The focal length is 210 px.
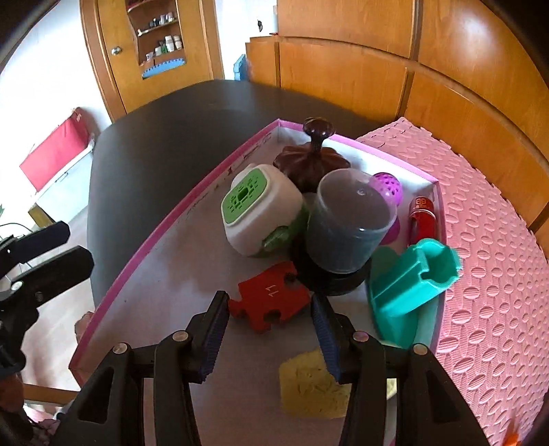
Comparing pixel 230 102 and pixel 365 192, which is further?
pixel 230 102

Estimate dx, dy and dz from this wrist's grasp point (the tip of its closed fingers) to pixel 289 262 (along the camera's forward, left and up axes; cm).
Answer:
(0.0, -1.1, 2.2)

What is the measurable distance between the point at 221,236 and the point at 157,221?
101mm

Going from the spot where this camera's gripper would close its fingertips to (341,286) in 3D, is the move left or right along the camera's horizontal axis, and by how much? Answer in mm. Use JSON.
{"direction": "right", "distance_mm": 44}

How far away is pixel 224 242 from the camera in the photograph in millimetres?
157

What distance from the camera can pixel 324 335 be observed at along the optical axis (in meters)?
0.089

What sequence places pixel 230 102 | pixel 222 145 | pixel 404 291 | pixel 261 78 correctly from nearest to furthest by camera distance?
pixel 404 291, pixel 222 145, pixel 230 102, pixel 261 78

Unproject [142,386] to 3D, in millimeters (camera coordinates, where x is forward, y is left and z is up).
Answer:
(59, 53, -61)

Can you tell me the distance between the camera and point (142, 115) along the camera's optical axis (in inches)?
19.50

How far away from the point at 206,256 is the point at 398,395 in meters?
0.145

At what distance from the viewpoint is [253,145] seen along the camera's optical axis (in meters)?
0.190

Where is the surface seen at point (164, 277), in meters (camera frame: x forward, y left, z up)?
(0.141, 0.078, -0.028)

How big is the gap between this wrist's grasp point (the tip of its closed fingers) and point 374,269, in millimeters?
74

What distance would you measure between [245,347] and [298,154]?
0.144 m

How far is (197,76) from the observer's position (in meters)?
1.323

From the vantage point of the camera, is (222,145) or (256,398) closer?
(256,398)

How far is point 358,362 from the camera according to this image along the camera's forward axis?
6.4 cm

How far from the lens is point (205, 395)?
0.097 meters

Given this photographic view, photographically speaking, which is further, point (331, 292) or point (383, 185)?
point (331, 292)

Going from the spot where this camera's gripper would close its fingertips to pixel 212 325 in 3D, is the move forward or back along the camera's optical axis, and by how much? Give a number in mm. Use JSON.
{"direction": "back", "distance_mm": 43}

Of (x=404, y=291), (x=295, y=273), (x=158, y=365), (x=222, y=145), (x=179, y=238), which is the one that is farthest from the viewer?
(x=222, y=145)

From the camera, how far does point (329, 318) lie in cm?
8.9

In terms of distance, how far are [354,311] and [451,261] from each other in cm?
7.0

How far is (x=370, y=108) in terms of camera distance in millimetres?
370

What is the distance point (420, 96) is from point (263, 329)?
1.521ft

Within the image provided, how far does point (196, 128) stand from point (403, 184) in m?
0.367

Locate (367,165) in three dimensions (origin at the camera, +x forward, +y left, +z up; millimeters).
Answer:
(194, -102, 76)
